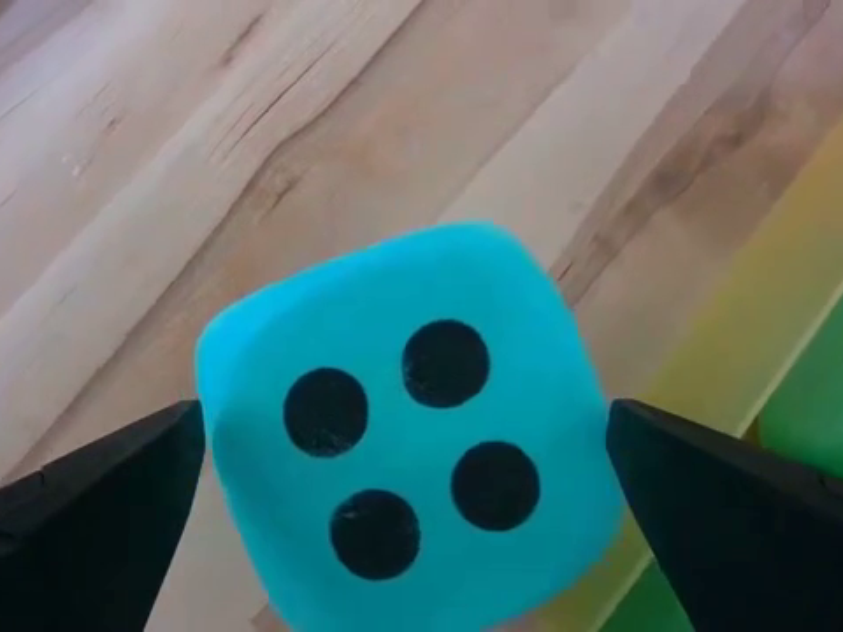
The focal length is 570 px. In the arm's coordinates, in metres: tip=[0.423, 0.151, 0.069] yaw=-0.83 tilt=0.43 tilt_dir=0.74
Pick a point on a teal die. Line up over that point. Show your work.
Teal die: pixel (406, 446)
Where the gripper would land: (410, 419)
Gap right in the image ≈ 0.000 m
Gap up in the image ≈ -0.005 m
Image right, in the arm's axes = (cos(yaw), sin(yaw)) = (cos(-0.83), sin(-0.83)) = (0.675, -0.738)
Image up, in the arm's axes = (-sin(yaw), cos(yaw)) = (0.738, 0.675)
Move = gap right · image right + gap up · image up = 0.000 · (0.675, -0.738) + (-0.005) · (0.738, 0.675) = (-0.004, -0.003) m
Target = tip + move = (0.423, 0.151) + (-0.004, -0.003) = (0.419, 0.148) m
Distance to move = √((-0.004)² + (-0.003)²) = 0.005 m
Lined up before moving (within 0.02 m)? 0.005 < 0.02, so yes
